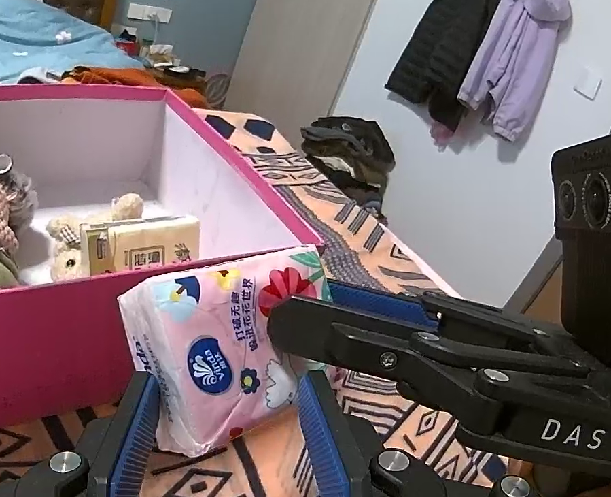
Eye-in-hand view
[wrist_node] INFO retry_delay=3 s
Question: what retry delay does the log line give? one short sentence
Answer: the retry delay is 3 s.

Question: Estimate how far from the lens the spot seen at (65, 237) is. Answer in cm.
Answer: 26.3 centimetres

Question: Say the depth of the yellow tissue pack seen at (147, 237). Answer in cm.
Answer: 23.0 centimetres

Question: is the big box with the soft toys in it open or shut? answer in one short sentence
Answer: the box is open at the top.

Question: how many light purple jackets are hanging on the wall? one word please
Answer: one

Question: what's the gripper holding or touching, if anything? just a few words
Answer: a pink pack of tissues

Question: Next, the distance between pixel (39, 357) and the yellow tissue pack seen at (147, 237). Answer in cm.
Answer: 9.7 centimetres

